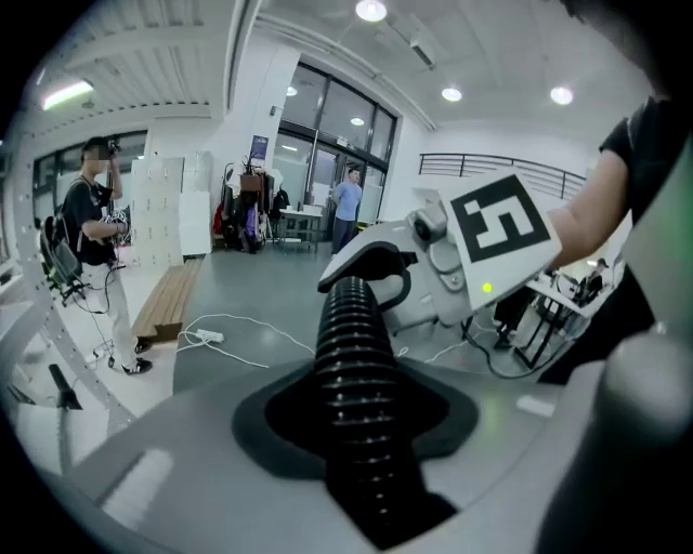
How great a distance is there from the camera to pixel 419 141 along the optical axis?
15.317 feet

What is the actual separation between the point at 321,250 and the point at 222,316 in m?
2.70

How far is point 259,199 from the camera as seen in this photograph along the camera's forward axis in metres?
2.57

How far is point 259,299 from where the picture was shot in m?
1.45

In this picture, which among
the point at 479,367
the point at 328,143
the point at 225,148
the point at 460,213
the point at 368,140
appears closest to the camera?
the point at 460,213

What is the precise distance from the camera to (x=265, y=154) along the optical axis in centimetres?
255.1

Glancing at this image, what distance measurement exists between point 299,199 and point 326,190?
0.80 meters

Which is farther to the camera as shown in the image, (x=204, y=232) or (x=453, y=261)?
(x=204, y=232)

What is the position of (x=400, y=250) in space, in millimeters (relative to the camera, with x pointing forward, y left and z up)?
(143, -43, 22)

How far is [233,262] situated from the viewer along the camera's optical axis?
213.3cm

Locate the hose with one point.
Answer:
(350, 324)

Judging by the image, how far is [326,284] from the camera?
0.17 metres

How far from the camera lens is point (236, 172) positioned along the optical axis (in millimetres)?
2108

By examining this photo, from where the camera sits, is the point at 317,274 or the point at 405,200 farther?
the point at 405,200

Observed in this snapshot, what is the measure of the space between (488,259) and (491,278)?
1.2cm

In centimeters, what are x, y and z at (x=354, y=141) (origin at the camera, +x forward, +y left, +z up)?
(381.8, -5.3, 378.2)

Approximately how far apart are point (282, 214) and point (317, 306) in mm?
2096

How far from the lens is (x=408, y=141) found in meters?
4.42
